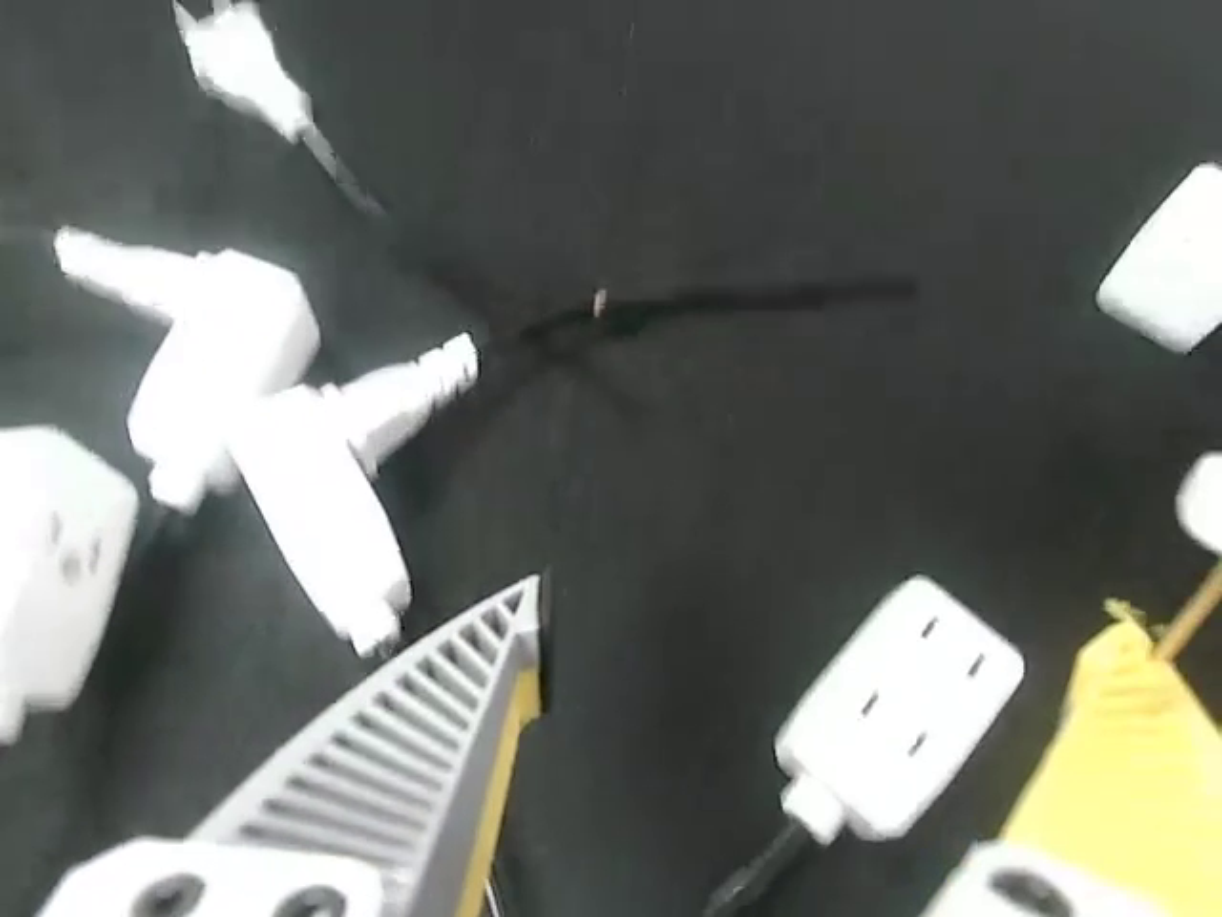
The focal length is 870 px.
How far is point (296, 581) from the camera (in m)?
0.197
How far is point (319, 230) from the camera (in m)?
0.232
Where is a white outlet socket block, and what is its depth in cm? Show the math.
Location: (898, 713)
Edge pixels: (794, 842), (975, 615)
Size in the image = sqrt((975 - 794)^2 + (842 - 615)^2) = 290 px
True size: about 6.1 cm
Depth = focal length * true size / size in the image = 870 * 6.1 / 290 = 18.3 cm
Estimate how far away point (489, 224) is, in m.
0.236
